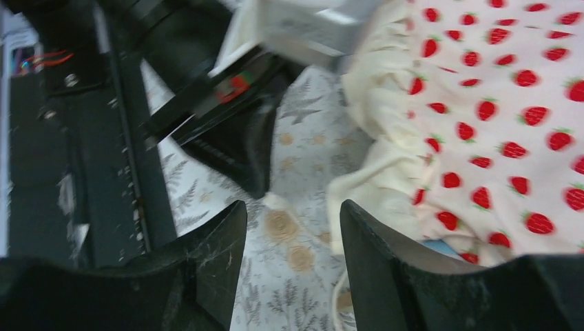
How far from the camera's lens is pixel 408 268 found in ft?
0.207

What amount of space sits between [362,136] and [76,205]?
0.349 metres

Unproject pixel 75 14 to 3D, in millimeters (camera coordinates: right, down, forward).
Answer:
(-289, -203, 388)

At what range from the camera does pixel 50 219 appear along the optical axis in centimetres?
30.9

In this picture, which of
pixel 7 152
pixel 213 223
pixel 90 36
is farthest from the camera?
pixel 90 36

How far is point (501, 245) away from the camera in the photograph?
203 mm

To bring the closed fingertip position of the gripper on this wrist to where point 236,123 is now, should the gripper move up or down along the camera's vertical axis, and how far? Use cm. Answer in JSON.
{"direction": "up", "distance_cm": 4.7}

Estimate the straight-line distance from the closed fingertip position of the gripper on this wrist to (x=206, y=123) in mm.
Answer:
72

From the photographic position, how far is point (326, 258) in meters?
0.323

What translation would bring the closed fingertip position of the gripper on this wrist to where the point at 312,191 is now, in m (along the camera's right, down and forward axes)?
(0.022, 0.009, 0.209)

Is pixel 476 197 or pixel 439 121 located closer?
pixel 476 197

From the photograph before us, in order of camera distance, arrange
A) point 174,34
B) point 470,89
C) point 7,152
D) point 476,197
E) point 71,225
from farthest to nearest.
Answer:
1. point 7,152
2. point 71,225
3. point 470,89
4. point 476,197
5. point 174,34

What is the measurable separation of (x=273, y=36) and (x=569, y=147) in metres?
0.237

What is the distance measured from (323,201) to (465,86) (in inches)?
7.32

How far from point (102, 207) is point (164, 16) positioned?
25.2 cm

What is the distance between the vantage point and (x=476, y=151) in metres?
0.243

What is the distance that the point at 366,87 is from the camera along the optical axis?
0.283 meters

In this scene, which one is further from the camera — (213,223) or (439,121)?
(439,121)

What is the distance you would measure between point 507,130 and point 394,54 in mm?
120

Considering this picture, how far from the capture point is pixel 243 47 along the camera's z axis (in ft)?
0.465

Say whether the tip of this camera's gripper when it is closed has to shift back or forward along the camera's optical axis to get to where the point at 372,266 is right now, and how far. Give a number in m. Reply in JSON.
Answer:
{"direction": "back", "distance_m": 0.062}

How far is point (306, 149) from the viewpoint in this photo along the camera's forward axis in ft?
1.268

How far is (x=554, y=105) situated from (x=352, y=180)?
0.557 feet

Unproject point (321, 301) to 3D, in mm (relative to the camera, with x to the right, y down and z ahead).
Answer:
(27, 134, 302)

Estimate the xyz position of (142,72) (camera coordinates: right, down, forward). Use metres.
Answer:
(-0.217, -0.137, 0.420)

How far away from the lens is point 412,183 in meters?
0.229
